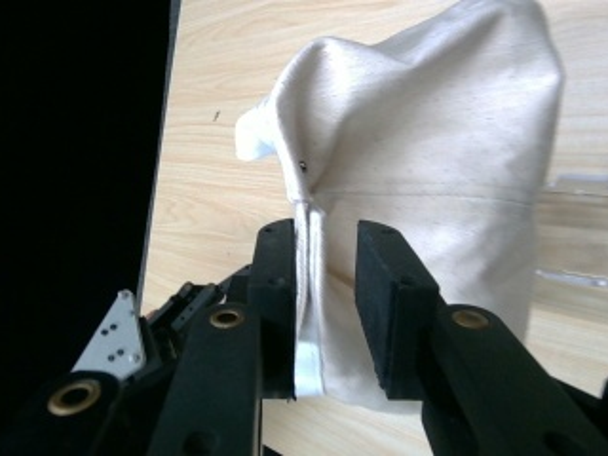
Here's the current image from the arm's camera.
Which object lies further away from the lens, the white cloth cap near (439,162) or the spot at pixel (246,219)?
spot at pixel (246,219)
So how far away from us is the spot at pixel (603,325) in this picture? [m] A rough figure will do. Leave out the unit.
0.31
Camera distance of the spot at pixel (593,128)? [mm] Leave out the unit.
313
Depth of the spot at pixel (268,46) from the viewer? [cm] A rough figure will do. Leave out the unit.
49
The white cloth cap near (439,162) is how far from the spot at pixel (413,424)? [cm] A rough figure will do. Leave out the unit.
30
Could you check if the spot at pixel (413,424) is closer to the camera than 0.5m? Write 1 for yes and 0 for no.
1
